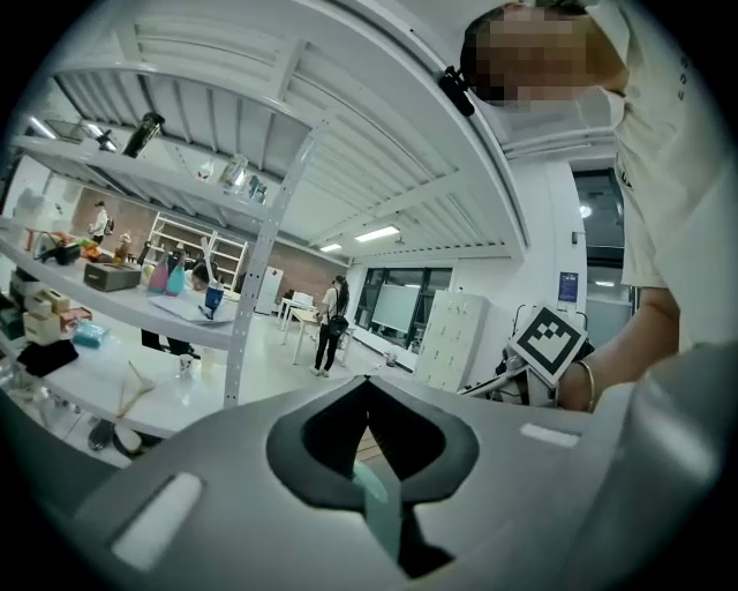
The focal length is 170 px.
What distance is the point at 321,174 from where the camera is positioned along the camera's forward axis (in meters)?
2.27

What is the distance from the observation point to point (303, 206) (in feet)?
10.94

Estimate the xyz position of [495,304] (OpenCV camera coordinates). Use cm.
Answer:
(223.8, 21.6, 269.8)

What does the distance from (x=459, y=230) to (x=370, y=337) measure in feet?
11.97

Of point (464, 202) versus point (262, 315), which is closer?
point (464, 202)

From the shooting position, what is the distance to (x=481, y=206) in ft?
6.74

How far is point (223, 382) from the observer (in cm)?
73.4

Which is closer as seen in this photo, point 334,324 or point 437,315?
point 334,324

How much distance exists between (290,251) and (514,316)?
588.3cm

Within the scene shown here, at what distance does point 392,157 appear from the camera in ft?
5.60

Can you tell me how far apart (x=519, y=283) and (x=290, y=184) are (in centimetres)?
343.3

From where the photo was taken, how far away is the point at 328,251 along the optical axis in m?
5.42

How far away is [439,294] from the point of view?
3.15 meters

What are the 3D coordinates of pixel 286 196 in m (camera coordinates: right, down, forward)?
(-0.268, -0.310, 0.496)

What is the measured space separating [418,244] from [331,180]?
2.40 meters

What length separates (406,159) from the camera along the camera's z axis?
1.69 metres

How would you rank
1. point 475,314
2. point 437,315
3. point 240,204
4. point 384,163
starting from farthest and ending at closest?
1. point 437,315
2. point 475,314
3. point 384,163
4. point 240,204

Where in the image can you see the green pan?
[371,492]
